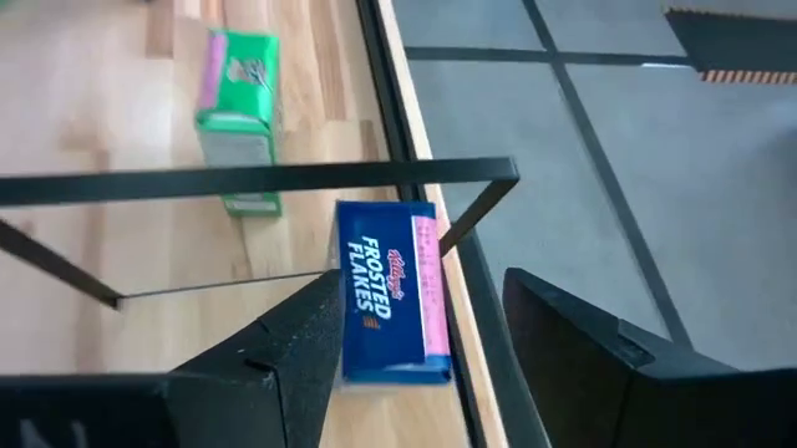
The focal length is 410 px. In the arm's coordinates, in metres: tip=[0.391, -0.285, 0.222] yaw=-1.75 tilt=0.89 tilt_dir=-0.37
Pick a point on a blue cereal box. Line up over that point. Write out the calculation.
Blue cereal box: pixel (387, 293)
Spot straight below the gripper: (396, 330)
Error right in the image ≈ -0.003 m
Error up in the image ≈ 0.013 m
Image right, in the arm's axes = (cos(yaw), sin(yaw)) = (cos(-1.75), sin(-1.75)) = (-0.178, -0.984)
Image up, in the arm's axes = (-sin(yaw), cos(yaw)) = (0.984, -0.178)
Move = error right * image right + error up * image up = -0.003 * (-0.178, -0.984) + 0.013 * (0.984, -0.178) = (0.013, 0.001) m
Goal = tip + move = (0.391, -0.285) + (0.013, 0.001) = (0.404, -0.284) m
Length of the move = sqrt(0.013^2 + 0.001^2) = 0.013 m
Lined up already (within 0.02 m)? 0.013 < 0.02, so yes
